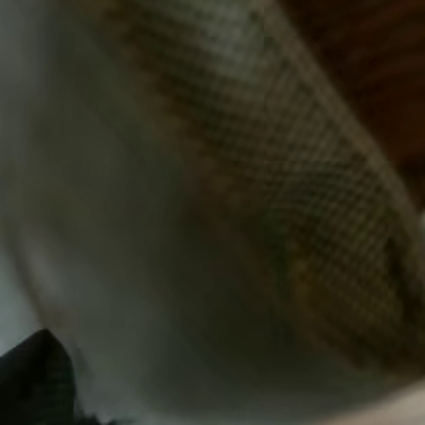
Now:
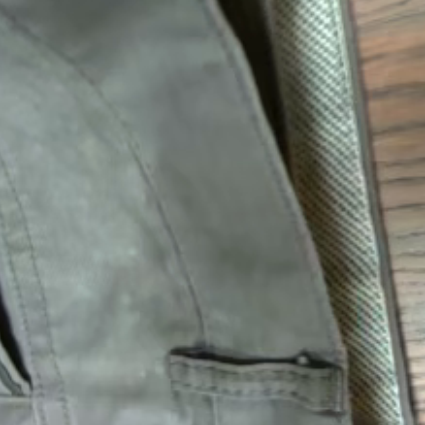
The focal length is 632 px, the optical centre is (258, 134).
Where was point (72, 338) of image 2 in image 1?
out of view
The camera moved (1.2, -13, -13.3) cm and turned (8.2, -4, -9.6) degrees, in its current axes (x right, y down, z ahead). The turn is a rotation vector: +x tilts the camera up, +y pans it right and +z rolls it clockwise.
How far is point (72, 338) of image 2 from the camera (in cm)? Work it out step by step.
In image 1: out of view, so can't triangulate
Depth ≈ 19.1 cm
